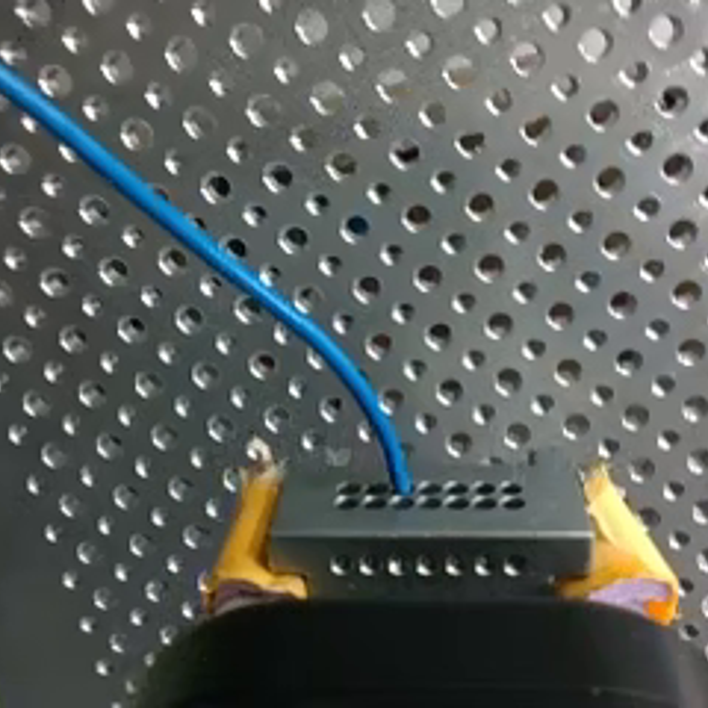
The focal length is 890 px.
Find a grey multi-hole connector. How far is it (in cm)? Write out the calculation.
Location: (482, 538)
Endpoints: (271, 538), (589, 522)
Size in the image = √((589 − 271)² + (538 − 522)²) = 318 px
Physical size ≈ 4.0 cm
Depth = focal length × physical size ÷ size in the image = 890 × 4.0 ÷ 318 = 11.2 cm
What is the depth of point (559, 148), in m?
0.271
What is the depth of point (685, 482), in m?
0.309
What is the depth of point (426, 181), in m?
0.275
